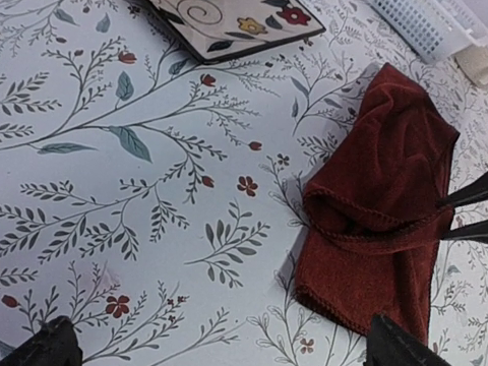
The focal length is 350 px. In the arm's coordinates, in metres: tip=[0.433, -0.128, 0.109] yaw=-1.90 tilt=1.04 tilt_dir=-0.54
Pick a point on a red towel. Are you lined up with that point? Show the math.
Red towel: pixel (368, 256)
Where the gripper would land if lowered straight down: (160, 348)
Error right in the picture ≈ 0.160 m
Error up in the picture ≈ 0.068 m
Picture right, in the arm's axes = (cos(yaw), sin(yaw)) = (cos(-1.90), sin(-1.90)) = (-0.323, -0.946)
Picture up, in the arm's axes = (-sin(yaw), cos(yaw)) = (0.946, -0.323)
Move = error right × picture right + error up × picture up = 0.160 × (-0.323, -0.946) + 0.068 × (0.946, -0.323) = (0.013, -0.173) m
Goal = tip + move = (0.433, -0.128) + (0.013, -0.173) = (0.446, -0.301) m
Distance to move = √(0.013² + (-0.173)²) = 0.173 m
Lined up (within 0.02 m)? 0.173 ≥ 0.02, so no
